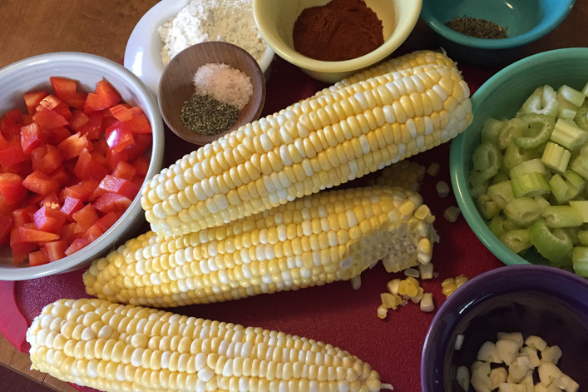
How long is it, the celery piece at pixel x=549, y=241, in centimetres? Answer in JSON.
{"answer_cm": 2.4}
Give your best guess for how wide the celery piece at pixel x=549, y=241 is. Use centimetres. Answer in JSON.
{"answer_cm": 1.5}
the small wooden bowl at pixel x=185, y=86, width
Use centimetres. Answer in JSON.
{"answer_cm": 6.2}
